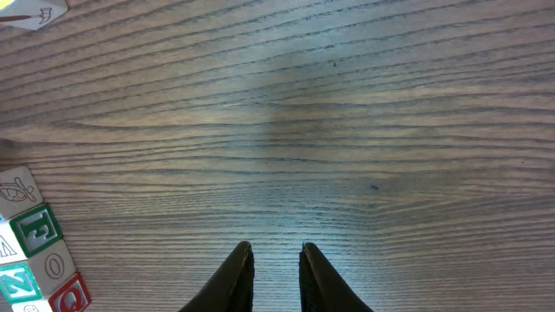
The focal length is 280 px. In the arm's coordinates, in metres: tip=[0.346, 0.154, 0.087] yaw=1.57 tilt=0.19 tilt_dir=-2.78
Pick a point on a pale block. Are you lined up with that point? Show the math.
Pale block: pixel (20, 194)
Spot straight below the gripper: (285, 171)
Error right in the picture ≈ -0.188 m
Error up in the picture ≈ -0.020 m
Picture right, in the arm's axes = (cos(yaw), sin(yaw)) = (cos(1.57), sin(1.57)) = (0.001, 1.000)
Picture up, in the arm's axes = (-sin(yaw), cos(yaw)) = (-1.000, 0.001)
Move = error right × picture right + error up × picture up = -0.188 × (0.001, 1.000) + (-0.020) × (-1.000, 0.001) = (0.020, -0.188) m
Goal = tip + move = (0.346, 0.154) + (0.020, -0.188) = (0.366, -0.034) m
Length of the move = √(0.020² + (-0.188)²) = 0.189 m
Lined up (within 0.02 m)? 0.189 ≥ 0.02, so no
